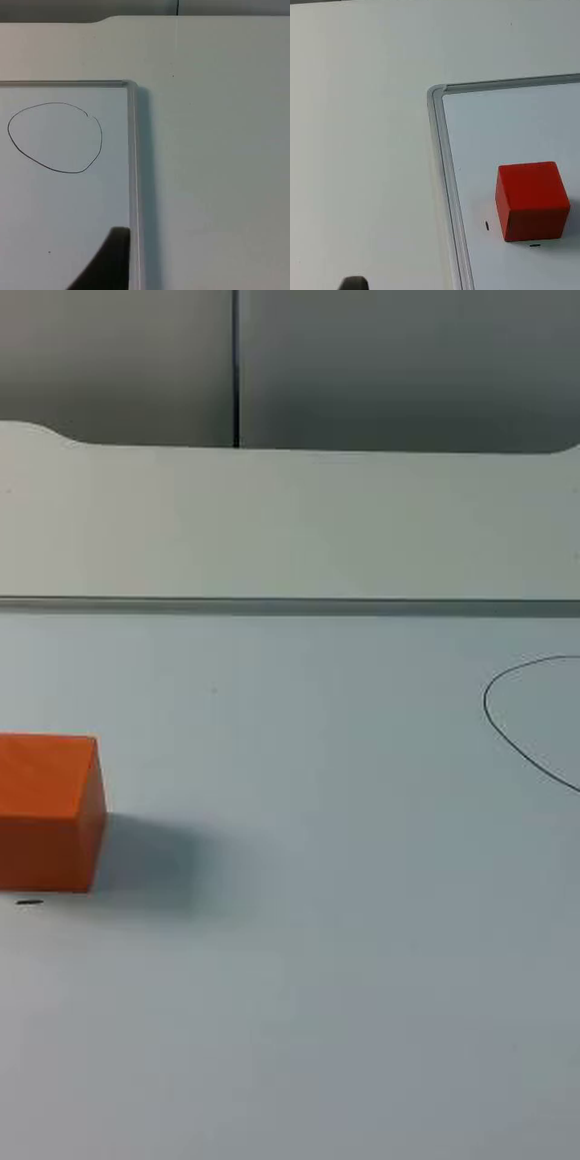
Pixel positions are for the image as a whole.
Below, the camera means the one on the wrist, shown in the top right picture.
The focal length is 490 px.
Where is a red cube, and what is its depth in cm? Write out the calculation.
Location: (531, 200)
Opposite edges: (529, 162), (535, 240)
Size in pixels = √((535 - 529)² + (240 - 162)²) = 78 px
Actual size ≈ 6.9 cm
Distance = focal length · actual size / size in pixels = 490 · 6.9 / 78 = 43.3 cm
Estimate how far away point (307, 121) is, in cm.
58.0
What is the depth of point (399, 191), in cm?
49.9
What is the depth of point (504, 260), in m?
0.435
